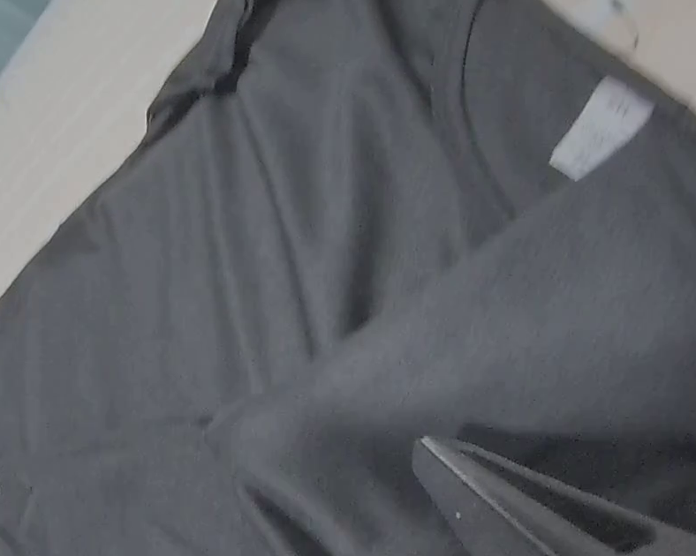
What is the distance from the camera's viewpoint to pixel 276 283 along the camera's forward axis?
0.188 metres

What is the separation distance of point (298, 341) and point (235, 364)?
3.4 centimetres

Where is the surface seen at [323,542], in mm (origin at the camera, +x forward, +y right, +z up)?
(131, -3, -79)

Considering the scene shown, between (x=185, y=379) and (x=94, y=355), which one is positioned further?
(x=94, y=355)

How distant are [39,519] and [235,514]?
0.170m

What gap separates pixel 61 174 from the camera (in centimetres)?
39.7

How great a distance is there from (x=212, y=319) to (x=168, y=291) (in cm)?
4.2

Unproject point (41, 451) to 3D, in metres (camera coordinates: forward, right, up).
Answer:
(0.245, -0.189, -0.121)

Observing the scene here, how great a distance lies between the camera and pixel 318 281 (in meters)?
0.172

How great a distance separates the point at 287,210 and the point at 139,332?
4.43 inches

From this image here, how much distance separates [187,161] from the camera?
255mm

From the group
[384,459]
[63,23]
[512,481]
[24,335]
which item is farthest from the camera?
[63,23]

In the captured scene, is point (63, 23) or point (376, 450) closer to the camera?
point (376, 450)

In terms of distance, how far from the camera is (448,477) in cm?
8.7

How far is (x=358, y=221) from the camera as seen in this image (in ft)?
0.567

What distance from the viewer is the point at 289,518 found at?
0.456ft

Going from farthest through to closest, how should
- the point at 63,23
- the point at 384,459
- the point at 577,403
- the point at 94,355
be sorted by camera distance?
the point at 63,23, the point at 94,355, the point at 384,459, the point at 577,403

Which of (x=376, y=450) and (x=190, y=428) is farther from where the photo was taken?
(x=190, y=428)

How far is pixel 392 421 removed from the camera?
0.437ft

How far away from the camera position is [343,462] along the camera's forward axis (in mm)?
137

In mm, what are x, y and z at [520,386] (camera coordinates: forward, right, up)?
(119, 45, -27)

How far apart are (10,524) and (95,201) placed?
0.809ft

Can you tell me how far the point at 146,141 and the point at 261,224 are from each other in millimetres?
148
